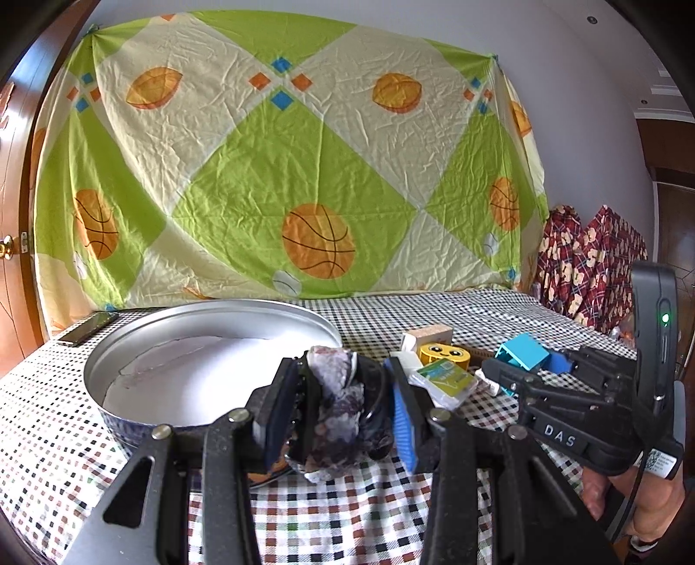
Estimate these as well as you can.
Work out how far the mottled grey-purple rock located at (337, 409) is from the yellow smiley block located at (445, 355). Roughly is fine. 23 cm
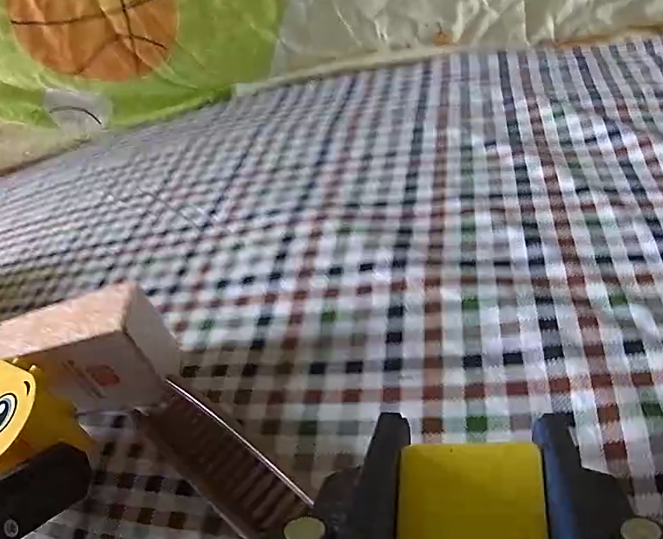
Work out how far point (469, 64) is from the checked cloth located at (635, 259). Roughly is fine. 23 cm
